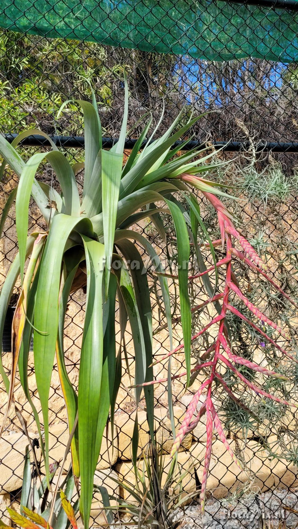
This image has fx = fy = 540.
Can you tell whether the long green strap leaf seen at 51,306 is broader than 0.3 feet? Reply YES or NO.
NO
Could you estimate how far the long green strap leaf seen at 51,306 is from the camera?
around 4.1 feet
